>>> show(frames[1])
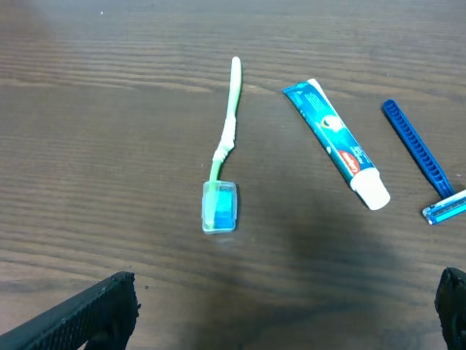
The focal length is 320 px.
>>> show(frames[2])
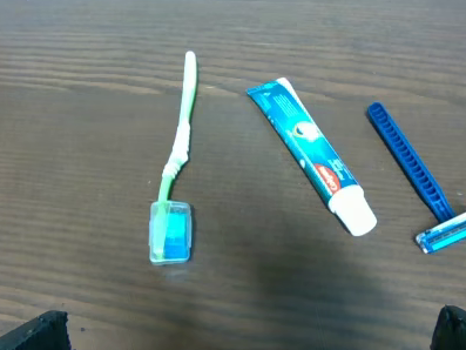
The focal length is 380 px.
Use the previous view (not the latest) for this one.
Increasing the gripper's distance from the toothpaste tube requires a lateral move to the left.
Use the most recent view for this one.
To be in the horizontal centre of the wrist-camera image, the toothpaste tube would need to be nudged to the left.
